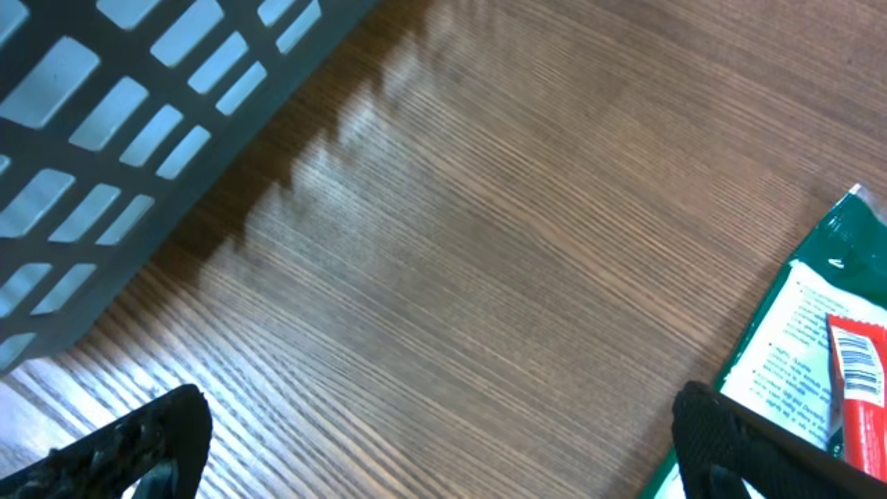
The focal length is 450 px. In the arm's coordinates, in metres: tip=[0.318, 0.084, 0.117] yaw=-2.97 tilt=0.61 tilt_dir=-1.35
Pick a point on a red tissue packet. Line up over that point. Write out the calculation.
Red tissue packet: at (857, 338)
Going straight down, the gripper lands at: (453, 359)
Error right in the picture: about 0.183 m
Error up in the picture: about 0.011 m
Picture right, in the arm's axes = (cos(yaw), sin(yaw)) = (cos(-2.97), sin(-2.97)) = (-0.985, -0.171)
Picture up, in the arm's axes = (-sin(yaw), cos(yaw)) = (0.171, -0.985)
Move = error right * picture right + error up * picture up = 0.183 * (-0.985, -0.171) + 0.011 * (0.171, -0.985) = (-0.178, -0.042) m
New position = tip + move = (0.318, 0.084) + (-0.178, -0.042) = (0.140, 0.042) m
Distance to move = sqrt((-0.178)^2 + (-0.042)^2) = 0.183 m
Lined up before the move (within 0.02 m)? 0.183 >= 0.02, so no
